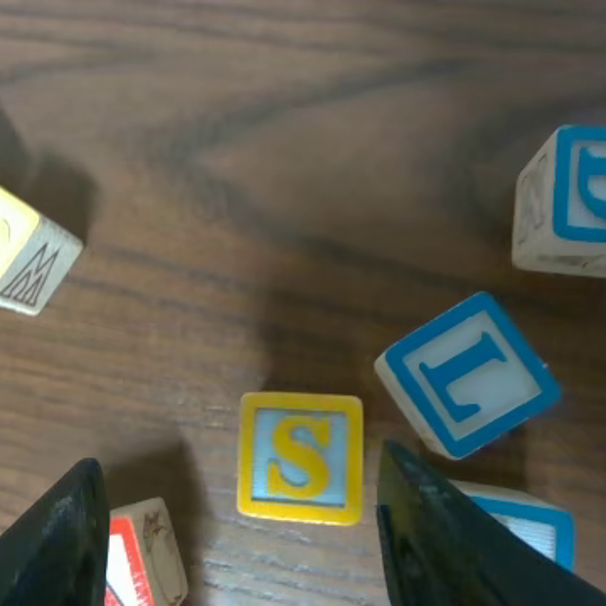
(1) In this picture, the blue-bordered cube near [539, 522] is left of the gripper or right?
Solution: My answer: right.
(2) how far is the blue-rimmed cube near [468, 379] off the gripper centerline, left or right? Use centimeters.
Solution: My estimate is 5.7 cm right.
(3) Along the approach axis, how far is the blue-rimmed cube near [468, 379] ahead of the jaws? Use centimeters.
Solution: Still 3.8 cm.
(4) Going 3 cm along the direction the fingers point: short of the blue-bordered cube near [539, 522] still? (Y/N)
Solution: N
